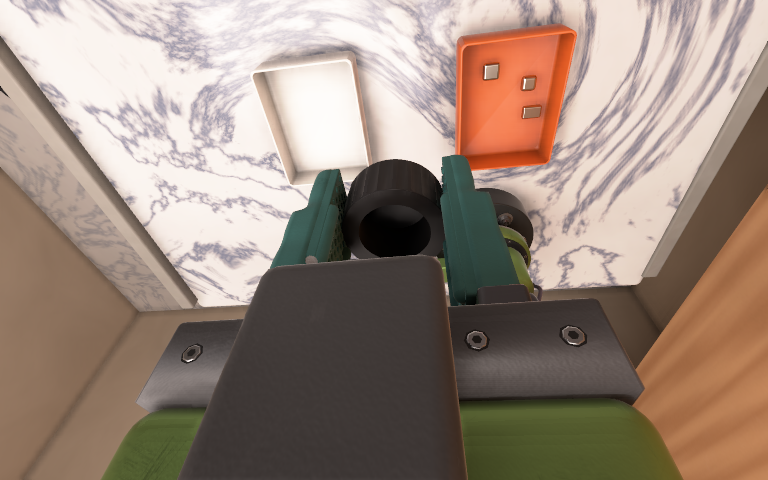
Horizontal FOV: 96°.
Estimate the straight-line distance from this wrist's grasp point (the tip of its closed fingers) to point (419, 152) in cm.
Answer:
40.3

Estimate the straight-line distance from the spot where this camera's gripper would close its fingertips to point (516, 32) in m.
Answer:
0.369

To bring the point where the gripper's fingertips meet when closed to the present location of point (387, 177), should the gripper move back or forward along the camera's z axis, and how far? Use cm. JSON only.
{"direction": "back", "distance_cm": 2.1}

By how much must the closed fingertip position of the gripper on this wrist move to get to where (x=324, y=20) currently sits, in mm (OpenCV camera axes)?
(-78, -249, 270)

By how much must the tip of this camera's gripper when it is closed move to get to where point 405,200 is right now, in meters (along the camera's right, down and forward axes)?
(0.004, 0.008, -0.026)

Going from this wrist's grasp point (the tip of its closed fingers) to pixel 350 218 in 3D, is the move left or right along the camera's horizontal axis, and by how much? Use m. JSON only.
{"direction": "left", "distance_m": 0.018}

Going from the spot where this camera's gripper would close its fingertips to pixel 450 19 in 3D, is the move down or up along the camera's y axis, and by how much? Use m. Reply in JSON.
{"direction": "up", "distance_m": 0.247}

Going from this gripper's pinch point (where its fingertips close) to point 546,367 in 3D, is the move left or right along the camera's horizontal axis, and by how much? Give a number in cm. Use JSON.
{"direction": "right", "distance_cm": 2.4}

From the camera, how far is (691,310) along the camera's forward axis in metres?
0.622

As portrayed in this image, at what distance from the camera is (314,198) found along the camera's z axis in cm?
13.4

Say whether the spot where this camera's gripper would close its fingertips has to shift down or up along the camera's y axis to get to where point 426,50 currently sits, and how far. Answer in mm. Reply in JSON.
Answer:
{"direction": "up", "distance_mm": 222}

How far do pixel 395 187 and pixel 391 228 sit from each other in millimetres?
43

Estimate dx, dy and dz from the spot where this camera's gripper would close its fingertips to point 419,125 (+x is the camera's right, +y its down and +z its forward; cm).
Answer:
(4.8, -14.7, 35.4)

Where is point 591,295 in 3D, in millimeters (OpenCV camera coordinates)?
(1116, 298, 1848)

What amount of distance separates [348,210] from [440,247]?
4.2 cm

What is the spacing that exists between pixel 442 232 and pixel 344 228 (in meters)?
0.040

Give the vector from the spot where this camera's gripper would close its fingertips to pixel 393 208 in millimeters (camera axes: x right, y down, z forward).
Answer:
(0, 8, 4)

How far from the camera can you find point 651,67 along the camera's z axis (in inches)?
17.66

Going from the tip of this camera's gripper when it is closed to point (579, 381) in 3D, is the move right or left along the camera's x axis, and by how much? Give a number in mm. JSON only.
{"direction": "right", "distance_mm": 29}

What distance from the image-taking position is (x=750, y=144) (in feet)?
3.742
